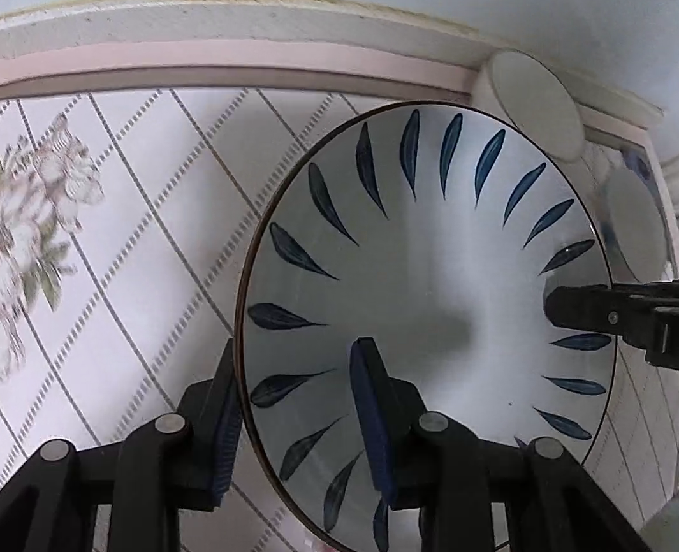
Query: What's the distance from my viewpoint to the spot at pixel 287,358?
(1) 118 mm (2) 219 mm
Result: (1) 118 mm
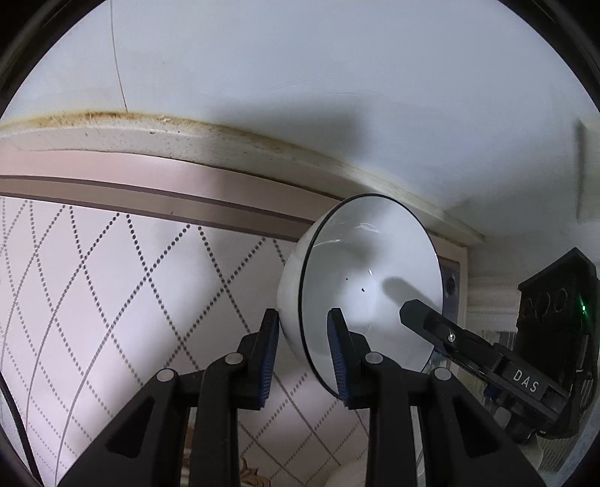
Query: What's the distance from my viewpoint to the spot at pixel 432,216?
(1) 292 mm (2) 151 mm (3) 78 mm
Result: (1) 292 mm
